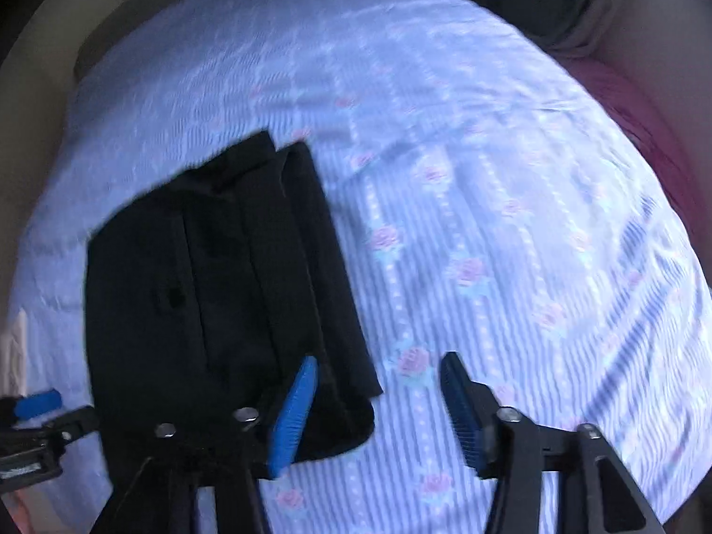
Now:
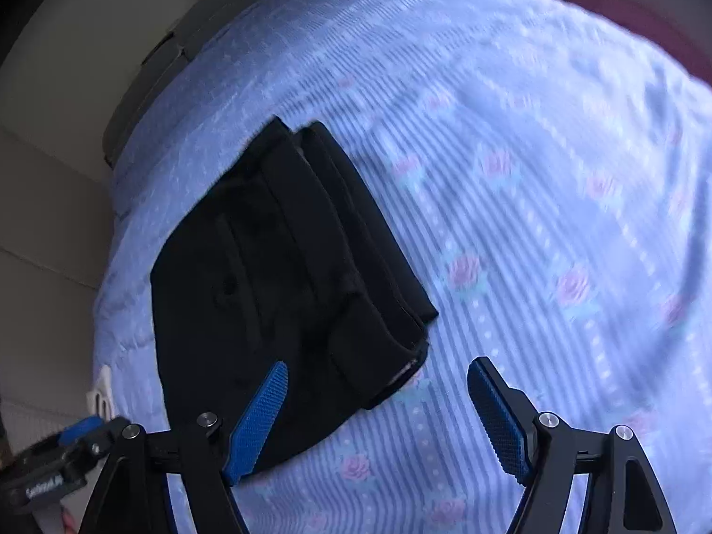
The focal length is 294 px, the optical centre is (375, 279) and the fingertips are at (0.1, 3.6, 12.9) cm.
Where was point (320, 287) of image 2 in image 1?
[281, 345]
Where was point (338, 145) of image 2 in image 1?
[318, 177]
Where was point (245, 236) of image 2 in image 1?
[200, 250]
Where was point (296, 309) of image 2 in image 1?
[250, 359]
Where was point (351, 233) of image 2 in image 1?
[317, 295]
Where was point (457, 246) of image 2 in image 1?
[413, 337]
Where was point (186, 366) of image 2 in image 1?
[118, 359]
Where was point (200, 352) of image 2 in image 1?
[135, 353]
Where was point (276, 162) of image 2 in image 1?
[253, 187]
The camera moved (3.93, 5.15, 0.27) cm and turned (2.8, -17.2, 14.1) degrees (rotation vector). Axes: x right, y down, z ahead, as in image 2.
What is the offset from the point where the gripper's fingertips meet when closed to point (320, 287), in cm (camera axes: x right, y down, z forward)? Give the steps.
Match in image 1: (281, 345)
Lens distortion: small
Without the rotation = (281, 345) rotated by (-2.8, 17.2, -14.1) degrees = (391, 367)
Shift in y = 367 - 287 = 80 px
Pixels from centre = 367 - 279 = 88 px
Depth = (focal length × move down - pixels from centre × move ahead) / shift = (294 × 5.15 - 88 × 0.27) / 80 = (1514.1 - 23.76) / 80 = 1490.34 / 80 = 18.6 cm
Right of the camera = (x - centre x) × depth / focal length = (320 - 375) × 18.6 / 294 = -3.5 cm
Down from the camera = (y - centre y) × depth / focal length = (287 - 279) × 18.6 / 294 = 0.5 cm
From the fingertips = (right, down, depth) - fingertips = (-3.5, 0.5, 18.6) - (0.1, 3.6, 12.9) = (-3.6, -3.1, 5.7) cm
Between the fingers? no
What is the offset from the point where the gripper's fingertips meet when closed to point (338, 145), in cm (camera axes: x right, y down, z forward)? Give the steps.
Match in image 1: (318, 177)
Lens distortion: too large to triangulate
Depth ≈ 23.0 cm
Right of the camera ≈ -3.1 cm
Down from the camera ≈ -11.4 cm
From the fingertips = (right, down, depth) - fingertips = (-3.1, -11.4, 23.0) - (0.1, 3.6, 12.9) = (-3.2, -15.0, 10.1) cm
Between the fingers? no
